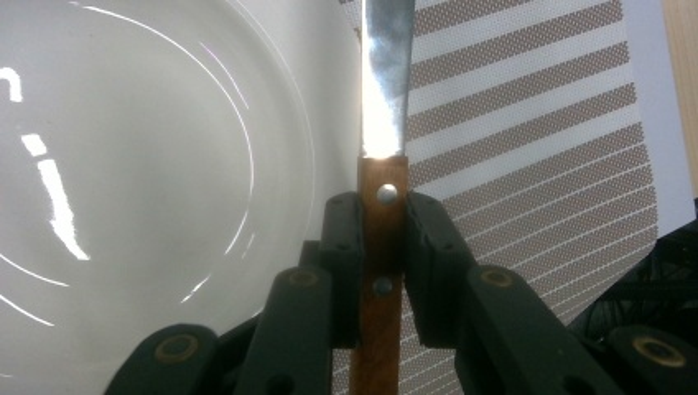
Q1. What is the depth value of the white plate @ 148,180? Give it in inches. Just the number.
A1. 5.9

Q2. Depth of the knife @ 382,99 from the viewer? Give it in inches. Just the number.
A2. 3.4

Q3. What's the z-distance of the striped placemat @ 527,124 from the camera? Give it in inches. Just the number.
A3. 7.7

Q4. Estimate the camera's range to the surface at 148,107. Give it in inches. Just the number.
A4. 5.7

